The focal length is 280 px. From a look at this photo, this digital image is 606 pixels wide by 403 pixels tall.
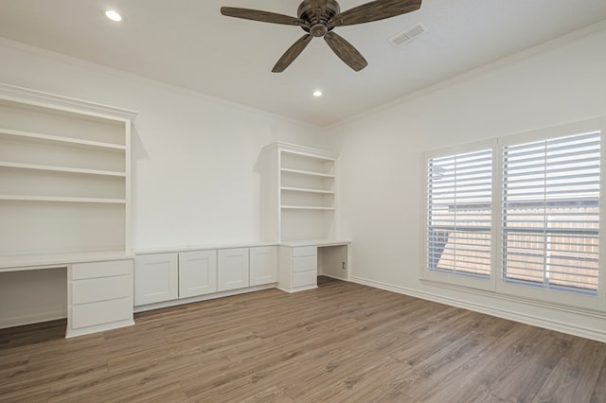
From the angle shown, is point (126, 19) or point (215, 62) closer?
point (126, 19)

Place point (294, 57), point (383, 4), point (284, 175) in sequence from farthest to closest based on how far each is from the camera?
point (284, 175), point (294, 57), point (383, 4)

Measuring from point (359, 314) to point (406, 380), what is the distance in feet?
4.36

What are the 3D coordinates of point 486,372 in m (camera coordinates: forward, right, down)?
(2.13, 1.40, 1.30)

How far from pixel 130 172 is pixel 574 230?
4.75 meters

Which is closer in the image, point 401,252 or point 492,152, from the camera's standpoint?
point 492,152

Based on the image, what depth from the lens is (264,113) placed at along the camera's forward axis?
4.91m

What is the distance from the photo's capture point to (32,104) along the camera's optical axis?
280 centimetres

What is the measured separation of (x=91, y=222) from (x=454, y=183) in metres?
4.55

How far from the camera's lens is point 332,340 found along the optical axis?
8.67 feet

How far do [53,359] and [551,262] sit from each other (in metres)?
4.67

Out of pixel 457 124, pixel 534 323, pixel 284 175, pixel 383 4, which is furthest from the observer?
pixel 284 175

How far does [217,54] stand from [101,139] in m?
1.76

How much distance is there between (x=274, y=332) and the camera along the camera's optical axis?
2.81 meters

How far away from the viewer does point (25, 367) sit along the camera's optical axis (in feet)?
7.10

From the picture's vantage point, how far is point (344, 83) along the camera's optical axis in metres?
3.83

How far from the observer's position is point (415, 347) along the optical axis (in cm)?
250

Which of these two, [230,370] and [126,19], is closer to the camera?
[230,370]

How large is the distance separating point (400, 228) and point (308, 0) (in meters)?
3.27

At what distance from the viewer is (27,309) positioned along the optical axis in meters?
3.02

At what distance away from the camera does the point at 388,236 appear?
14.6 ft

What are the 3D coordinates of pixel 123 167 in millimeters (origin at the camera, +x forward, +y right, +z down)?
(3520, -2266, -424)

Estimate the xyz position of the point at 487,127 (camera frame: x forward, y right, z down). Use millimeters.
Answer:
(3387, 2238, -903)
